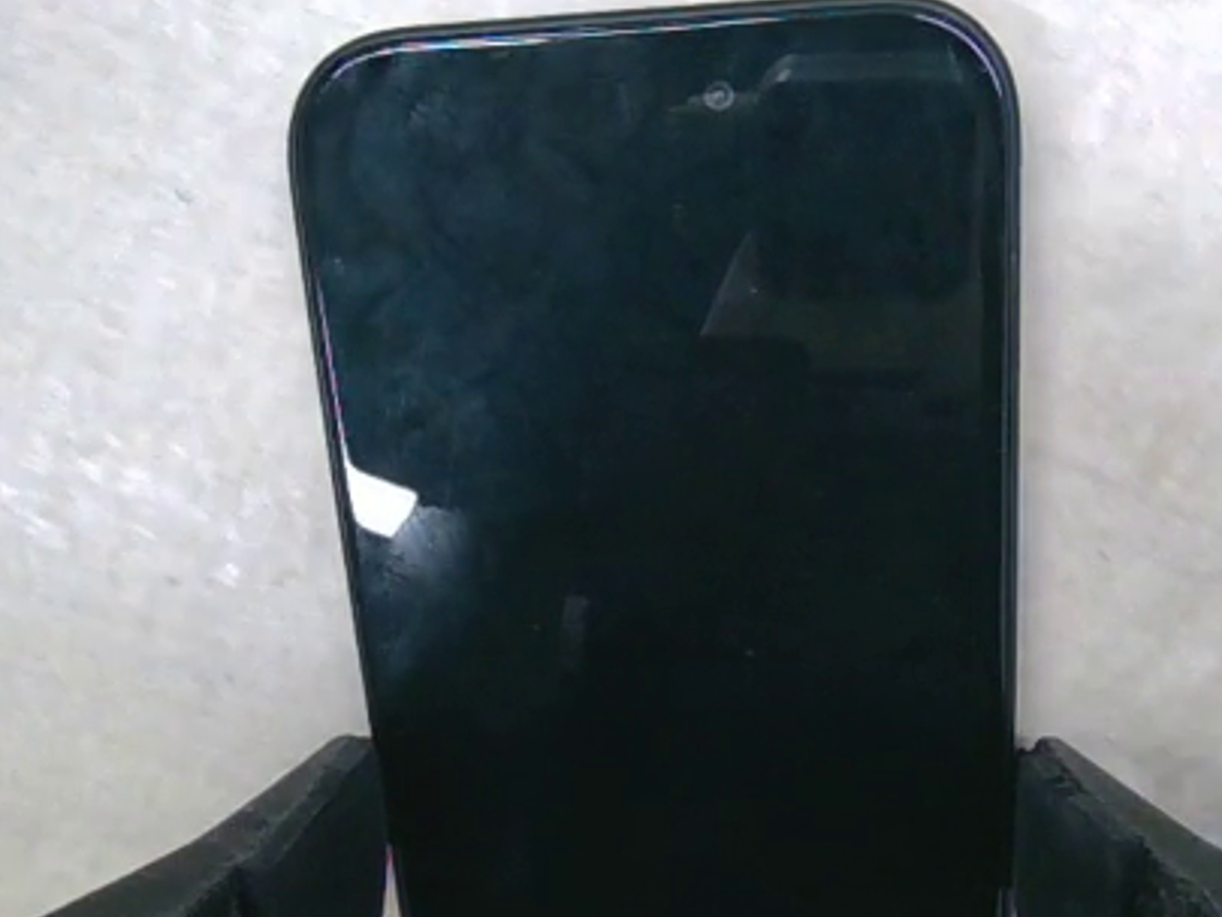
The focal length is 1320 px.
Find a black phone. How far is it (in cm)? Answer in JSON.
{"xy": [653, 218], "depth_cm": 12.9}
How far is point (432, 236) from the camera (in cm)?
13.1
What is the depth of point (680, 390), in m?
0.13
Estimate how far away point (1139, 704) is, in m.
0.15
